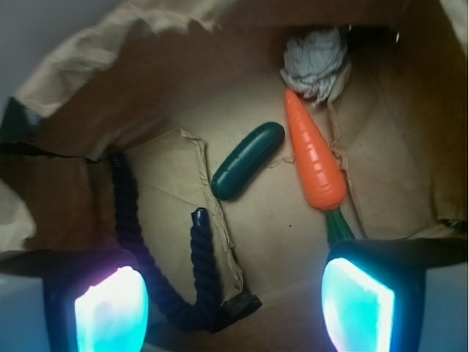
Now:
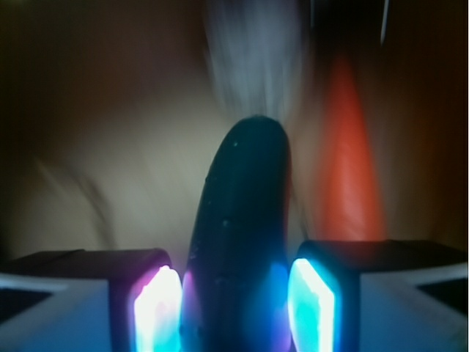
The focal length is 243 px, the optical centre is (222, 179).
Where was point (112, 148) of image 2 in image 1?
[228, 105]
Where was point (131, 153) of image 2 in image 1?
[241, 109]
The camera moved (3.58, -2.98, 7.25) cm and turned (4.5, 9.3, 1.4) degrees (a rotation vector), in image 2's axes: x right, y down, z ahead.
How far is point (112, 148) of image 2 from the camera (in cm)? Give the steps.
In image 1: (228, 105)
Lens distortion: small
Without the rotation = (228, 105) rotated by (-4.5, -9.3, -1.4) degrees = (187, 125)
Shift in x = 187 - 112 = 75 px
Pixels from centre = 187 - 222 = -35 px
Depth = (focal length * move right - pixels from centre * move ahead) / shift = (243 * 3.58 - (-35) * 7.25) / 75 = (869.94 - (-253.75)) / 75 = 1123.69 / 75 = 15.0 cm
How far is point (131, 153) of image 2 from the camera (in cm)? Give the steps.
In image 1: (241, 109)
Lens distortion: small
Without the rotation = (241, 109) rotated by (-4.5, -9.3, -1.4) degrees = (200, 129)
Shift in x = 200 - 131 = 69 px
Pixels from centre = 200 - 222 = -22 px
Depth = (focal length * move right - pixels from centre * move ahead) / shift = (243 * 3.58 - (-22) * 7.25) / 69 = (869.94 - (-159.5)) / 69 = 1029.44 / 69 = 14.9 cm
